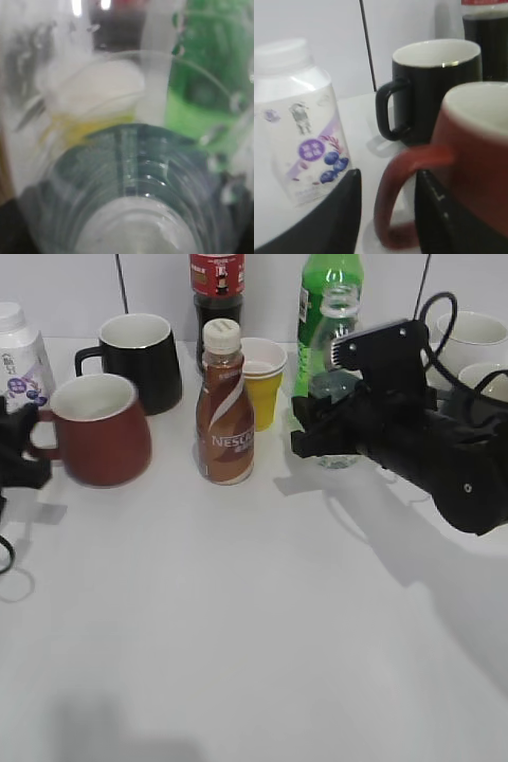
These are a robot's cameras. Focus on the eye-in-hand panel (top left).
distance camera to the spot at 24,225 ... 6.9 centimetres
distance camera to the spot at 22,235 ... 6.4 centimetres
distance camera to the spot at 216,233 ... 8.2 centimetres
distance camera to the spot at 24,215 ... 7.5 centimetres
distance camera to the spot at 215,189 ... 8.7 centimetres
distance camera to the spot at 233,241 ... 6.8 centimetres
